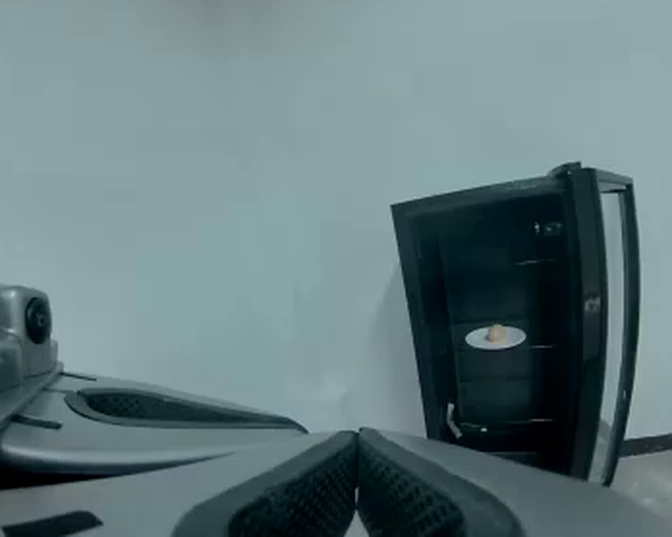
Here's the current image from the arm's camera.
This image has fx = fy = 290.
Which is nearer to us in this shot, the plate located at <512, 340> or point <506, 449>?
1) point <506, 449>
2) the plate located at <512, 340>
2)

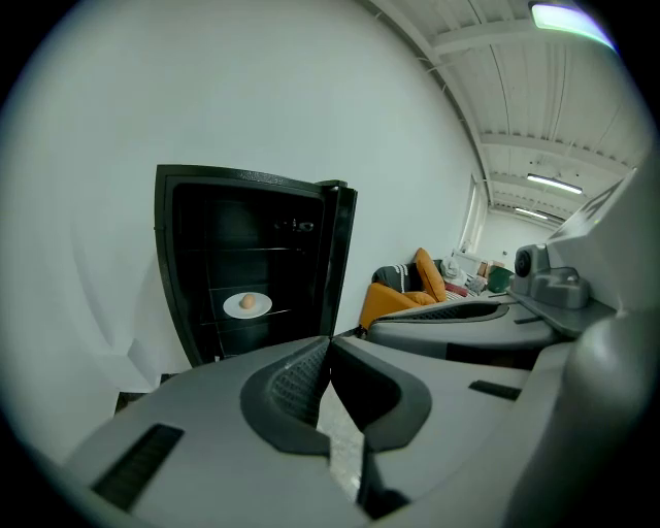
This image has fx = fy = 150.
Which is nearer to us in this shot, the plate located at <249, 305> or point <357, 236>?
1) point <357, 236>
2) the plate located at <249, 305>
2)

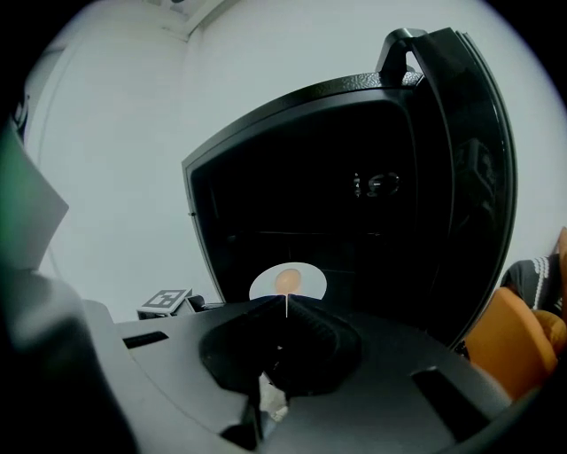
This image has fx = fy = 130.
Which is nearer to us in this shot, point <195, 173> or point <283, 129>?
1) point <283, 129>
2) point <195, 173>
1)

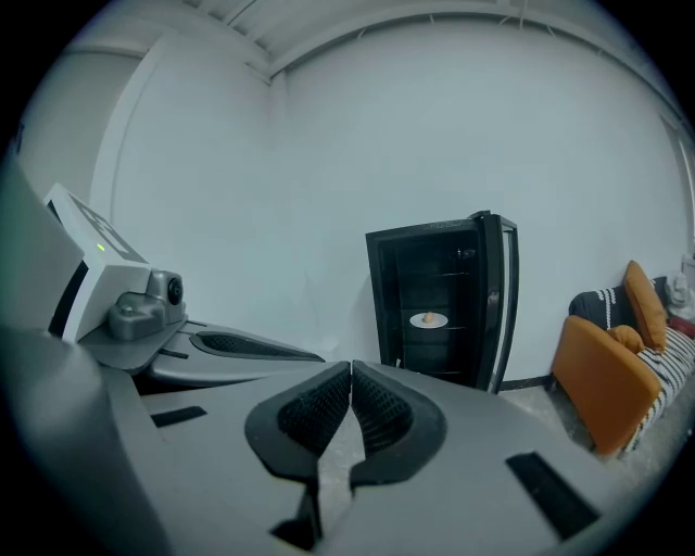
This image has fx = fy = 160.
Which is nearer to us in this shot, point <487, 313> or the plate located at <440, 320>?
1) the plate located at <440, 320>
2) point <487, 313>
2)

